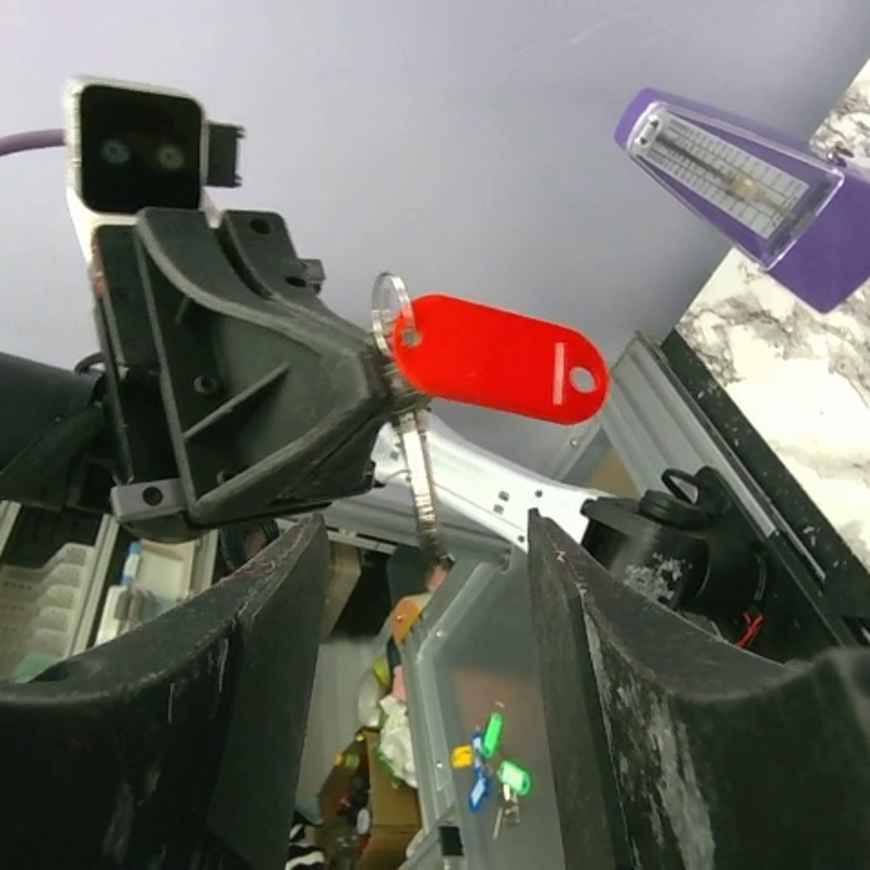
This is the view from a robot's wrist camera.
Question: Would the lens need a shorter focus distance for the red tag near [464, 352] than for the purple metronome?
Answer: yes

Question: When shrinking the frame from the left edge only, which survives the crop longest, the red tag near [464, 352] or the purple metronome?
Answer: the purple metronome

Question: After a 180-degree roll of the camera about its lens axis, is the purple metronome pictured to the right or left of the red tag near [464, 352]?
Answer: left

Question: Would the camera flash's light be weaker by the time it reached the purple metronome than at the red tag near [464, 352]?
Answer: yes

